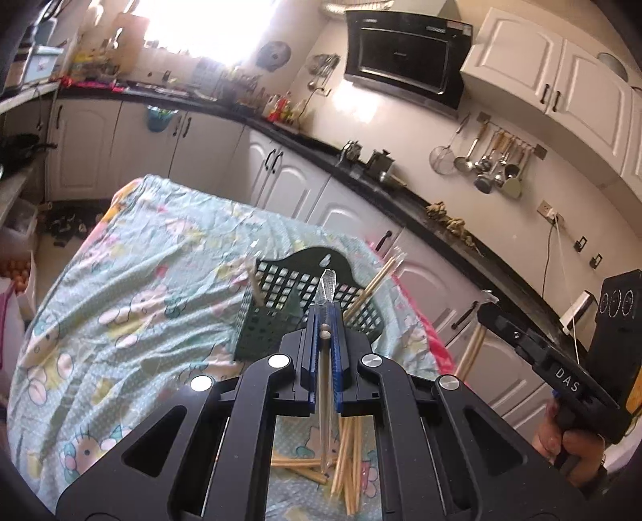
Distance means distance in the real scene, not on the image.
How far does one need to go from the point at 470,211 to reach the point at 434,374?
998 mm

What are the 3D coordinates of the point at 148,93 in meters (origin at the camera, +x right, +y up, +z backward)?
(-0.941, 0.885, -0.880)

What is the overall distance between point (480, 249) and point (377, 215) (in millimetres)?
637

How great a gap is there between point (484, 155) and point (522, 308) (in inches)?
33.89

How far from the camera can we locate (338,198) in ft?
3.255

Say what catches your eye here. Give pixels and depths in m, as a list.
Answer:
- pale green cartoon-print cloth (132, 289): 0.283 m
- dark green lattice basket (273, 321): 0.264 m

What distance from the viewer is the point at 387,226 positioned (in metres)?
0.863

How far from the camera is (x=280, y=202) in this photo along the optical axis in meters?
1.227

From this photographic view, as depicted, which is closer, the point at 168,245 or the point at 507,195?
the point at 168,245

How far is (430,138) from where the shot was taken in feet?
3.960

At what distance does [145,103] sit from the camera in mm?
864

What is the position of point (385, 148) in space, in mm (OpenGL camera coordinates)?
(400, 661, -1397)

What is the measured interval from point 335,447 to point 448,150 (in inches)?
54.11

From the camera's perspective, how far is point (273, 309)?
25.8cm

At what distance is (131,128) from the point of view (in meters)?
0.895

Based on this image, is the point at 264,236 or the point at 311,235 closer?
the point at 264,236

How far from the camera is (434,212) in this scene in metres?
1.086

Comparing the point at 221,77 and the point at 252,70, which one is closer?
the point at 221,77
